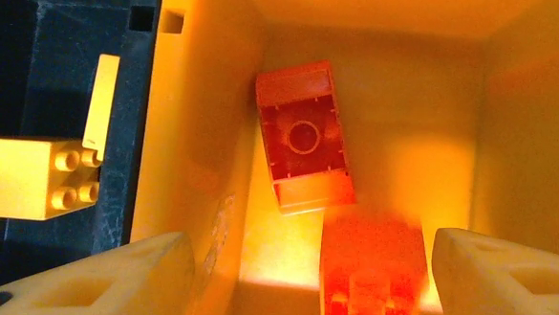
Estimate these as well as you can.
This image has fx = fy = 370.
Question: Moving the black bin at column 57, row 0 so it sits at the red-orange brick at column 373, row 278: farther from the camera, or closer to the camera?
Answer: Closer

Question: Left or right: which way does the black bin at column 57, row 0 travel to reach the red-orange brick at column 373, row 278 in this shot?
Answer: Right

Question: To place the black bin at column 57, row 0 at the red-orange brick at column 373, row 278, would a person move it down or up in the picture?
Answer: Down

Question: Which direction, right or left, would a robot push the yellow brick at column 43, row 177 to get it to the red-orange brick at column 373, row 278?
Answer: Right

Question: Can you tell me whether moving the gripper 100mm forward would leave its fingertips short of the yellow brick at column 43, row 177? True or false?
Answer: False

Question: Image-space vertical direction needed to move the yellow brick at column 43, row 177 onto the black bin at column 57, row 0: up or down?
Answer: Up

